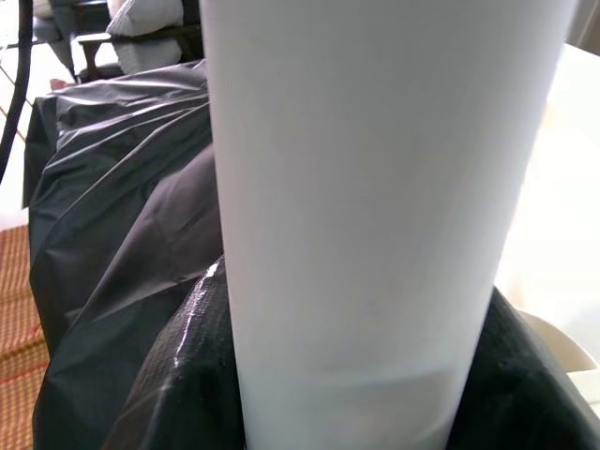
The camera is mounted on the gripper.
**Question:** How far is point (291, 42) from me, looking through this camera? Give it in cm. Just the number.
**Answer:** 4

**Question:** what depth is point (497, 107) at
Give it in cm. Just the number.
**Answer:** 5

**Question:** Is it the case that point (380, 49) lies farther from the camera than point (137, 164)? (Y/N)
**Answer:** N.

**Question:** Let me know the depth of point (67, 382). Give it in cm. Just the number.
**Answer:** 20

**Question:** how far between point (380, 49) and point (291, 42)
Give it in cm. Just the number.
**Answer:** 1

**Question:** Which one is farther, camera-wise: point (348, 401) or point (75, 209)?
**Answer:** point (75, 209)

